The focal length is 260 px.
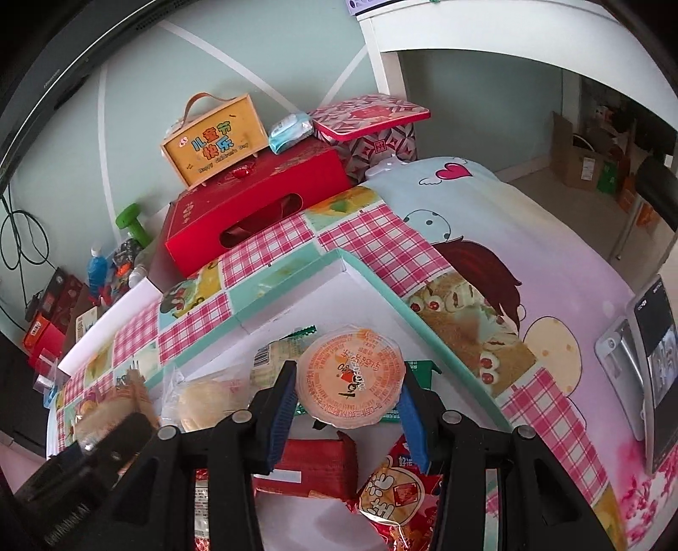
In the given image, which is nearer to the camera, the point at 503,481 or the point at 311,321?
the point at 503,481

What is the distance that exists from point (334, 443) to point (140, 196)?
696mm

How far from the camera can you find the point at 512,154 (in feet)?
2.752

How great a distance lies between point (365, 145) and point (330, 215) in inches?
9.86

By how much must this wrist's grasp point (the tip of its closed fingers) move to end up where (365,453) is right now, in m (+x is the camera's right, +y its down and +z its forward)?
(0.014, 0.071, 0.030)

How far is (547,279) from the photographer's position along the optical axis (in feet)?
0.620

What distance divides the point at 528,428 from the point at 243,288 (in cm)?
29.2

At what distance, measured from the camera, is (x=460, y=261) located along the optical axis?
8.98 inches

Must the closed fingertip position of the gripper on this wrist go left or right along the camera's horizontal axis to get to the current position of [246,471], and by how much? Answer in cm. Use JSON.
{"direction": "left", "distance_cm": 2.8}

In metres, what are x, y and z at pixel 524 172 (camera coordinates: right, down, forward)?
(0.888, -0.626, 0.941)

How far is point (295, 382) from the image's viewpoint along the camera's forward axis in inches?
4.33

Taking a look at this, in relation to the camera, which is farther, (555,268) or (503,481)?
(555,268)

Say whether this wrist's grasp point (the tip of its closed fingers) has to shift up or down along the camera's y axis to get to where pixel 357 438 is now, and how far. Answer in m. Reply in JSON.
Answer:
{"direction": "down", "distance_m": 0.063}

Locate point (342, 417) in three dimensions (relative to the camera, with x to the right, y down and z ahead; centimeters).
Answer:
(-0.1, 4.9, 10.1)

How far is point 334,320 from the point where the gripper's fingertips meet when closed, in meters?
0.107

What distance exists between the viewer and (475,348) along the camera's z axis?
0.180m

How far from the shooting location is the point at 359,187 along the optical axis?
0.337 m

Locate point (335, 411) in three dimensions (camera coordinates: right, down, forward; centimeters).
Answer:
(-0.4, 4.7, 10.3)

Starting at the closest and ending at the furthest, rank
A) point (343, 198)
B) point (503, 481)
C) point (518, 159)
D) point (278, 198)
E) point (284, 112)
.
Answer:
point (503, 481) < point (343, 198) < point (278, 198) < point (284, 112) < point (518, 159)

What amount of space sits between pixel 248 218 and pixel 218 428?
0.392 m

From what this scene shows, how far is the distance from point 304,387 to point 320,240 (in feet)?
0.691

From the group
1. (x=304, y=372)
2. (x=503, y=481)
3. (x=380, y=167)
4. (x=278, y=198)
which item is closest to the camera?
(x=503, y=481)

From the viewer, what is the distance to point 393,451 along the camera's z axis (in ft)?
0.442

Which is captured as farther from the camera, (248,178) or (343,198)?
(248,178)

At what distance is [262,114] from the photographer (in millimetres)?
482

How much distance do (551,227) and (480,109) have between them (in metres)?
0.765

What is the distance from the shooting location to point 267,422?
0.245ft
